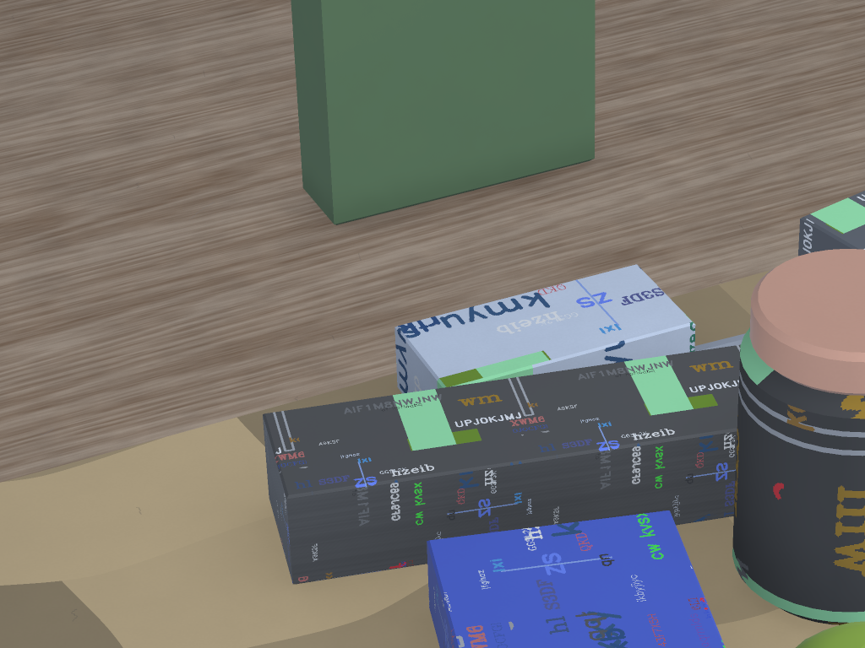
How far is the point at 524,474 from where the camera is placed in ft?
2.80

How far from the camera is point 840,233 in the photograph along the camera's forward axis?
34.77 inches

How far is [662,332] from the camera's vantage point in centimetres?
92.7

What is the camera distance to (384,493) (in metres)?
0.84

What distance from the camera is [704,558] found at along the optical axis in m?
0.86

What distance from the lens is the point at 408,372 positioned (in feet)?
3.06

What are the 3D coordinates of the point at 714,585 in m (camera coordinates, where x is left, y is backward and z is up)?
(-0.089, -0.850, -0.083)

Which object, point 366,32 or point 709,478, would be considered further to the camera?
point 366,32

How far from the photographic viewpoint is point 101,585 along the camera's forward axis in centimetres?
86.0

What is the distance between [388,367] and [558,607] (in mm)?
1384

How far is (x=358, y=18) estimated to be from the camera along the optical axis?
2274 mm

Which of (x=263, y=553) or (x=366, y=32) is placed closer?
(x=263, y=553)

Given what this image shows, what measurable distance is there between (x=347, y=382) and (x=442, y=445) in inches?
51.49

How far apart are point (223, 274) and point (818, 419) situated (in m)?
1.55

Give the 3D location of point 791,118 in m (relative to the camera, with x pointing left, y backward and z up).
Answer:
(-0.336, -2.514, 0.192)

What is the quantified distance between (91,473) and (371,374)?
1.26m
